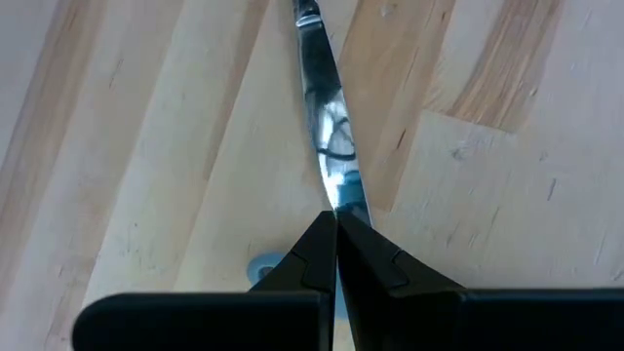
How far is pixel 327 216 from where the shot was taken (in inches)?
3.97

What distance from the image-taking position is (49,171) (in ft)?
0.567

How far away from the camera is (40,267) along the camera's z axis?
168mm

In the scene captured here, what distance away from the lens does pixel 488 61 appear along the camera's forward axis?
0.138m

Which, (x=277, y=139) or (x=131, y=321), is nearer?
(x=131, y=321)

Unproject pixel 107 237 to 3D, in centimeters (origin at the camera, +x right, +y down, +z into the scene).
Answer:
(-10.5, 3.3, 16.3)

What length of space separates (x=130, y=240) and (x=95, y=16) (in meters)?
0.128

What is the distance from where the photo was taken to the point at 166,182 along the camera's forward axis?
0.524 ft

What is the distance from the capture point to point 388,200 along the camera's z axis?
0.140 metres

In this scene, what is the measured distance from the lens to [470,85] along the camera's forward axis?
0.139m

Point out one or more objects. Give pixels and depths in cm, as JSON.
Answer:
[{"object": "metal table knife", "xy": [331, 146], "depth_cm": 14.3}]

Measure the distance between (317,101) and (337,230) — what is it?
0.074m

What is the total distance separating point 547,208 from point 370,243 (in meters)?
0.095

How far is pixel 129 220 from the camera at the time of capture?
16.1cm

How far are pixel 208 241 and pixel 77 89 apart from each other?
0.115m

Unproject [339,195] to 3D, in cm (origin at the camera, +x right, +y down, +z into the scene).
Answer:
(1.3, 1.0, 14.1)

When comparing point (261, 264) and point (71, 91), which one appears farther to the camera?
point (71, 91)

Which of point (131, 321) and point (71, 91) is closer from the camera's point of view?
point (131, 321)
